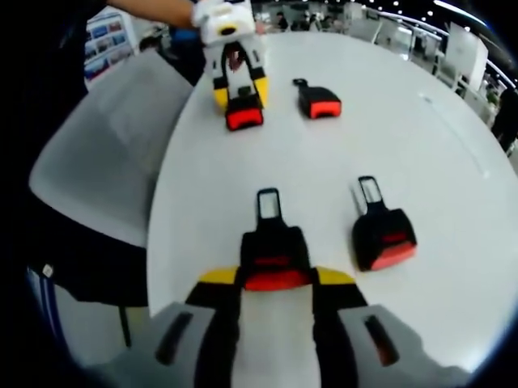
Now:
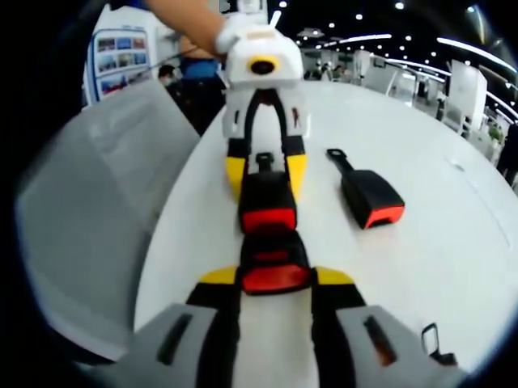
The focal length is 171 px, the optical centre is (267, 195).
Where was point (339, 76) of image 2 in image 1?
[329, 26]
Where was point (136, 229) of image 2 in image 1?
[152, 153]
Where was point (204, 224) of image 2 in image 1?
[202, 133]
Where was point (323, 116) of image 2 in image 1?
[297, 59]
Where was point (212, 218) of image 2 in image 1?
[208, 129]
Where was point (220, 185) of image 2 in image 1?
[212, 111]
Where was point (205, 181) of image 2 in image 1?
[201, 111]
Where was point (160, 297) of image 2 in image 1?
[173, 182]
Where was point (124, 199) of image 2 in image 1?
[141, 133]
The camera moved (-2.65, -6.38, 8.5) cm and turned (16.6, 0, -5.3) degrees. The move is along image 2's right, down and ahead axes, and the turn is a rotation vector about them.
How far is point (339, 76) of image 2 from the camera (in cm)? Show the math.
Same point in image 1: (329, 26)
Lens distortion: too large to triangulate
Estimated depth ≈ 424.1 cm
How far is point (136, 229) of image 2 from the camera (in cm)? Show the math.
Same point in image 1: (152, 153)
Lens distortion: too large to triangulate
Estimated depth ≈ 16.7 cm
